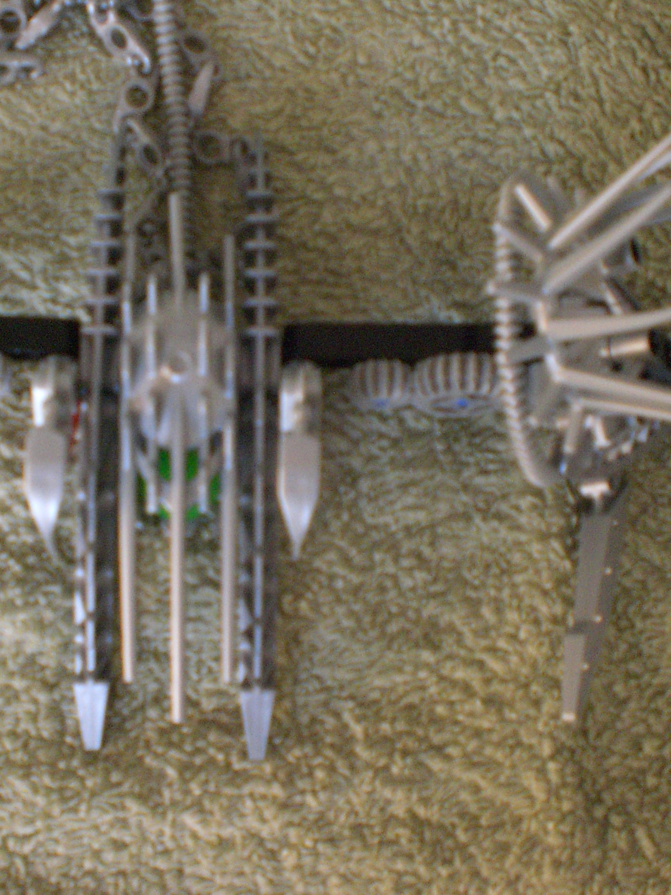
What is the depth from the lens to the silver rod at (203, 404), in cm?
30.1
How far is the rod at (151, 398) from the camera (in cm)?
30.1
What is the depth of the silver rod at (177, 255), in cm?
29.2
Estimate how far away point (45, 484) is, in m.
0.315
